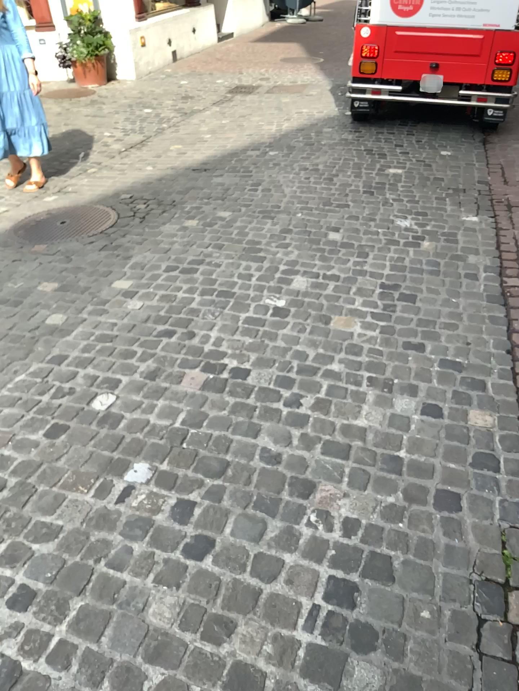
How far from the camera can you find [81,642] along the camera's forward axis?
4.90 feet

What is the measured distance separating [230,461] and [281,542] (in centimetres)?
38

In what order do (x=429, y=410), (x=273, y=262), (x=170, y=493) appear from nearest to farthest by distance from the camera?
1. (x=170, y=493)
2. (x=429, y=410)
3. (x=273, y=262)

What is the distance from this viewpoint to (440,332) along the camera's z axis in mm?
2729

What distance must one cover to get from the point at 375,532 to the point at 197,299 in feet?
5.25

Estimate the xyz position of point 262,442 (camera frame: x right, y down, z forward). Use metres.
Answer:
(0.01, 0.38, 2.11)

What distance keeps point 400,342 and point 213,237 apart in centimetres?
151

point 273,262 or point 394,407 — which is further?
point 273,262

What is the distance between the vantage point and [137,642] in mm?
1490

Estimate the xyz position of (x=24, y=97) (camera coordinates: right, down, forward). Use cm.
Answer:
(-179, -185, 445)

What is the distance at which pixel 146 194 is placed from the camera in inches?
175

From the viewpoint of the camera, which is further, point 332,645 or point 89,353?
point 89,353

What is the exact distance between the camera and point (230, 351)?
2.60m

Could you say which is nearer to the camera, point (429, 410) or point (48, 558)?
point (48, 558)

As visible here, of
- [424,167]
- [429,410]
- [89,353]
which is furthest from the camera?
[424,167]

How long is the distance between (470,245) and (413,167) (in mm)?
1536

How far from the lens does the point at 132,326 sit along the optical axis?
279 centimetres

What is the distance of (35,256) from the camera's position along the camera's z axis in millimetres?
3598

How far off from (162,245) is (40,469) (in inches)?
74.6

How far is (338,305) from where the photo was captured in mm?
2943

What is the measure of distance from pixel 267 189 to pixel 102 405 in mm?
2599

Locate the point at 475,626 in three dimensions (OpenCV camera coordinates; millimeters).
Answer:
(572, 759, 1526)

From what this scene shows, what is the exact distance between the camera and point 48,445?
2105 millimetres
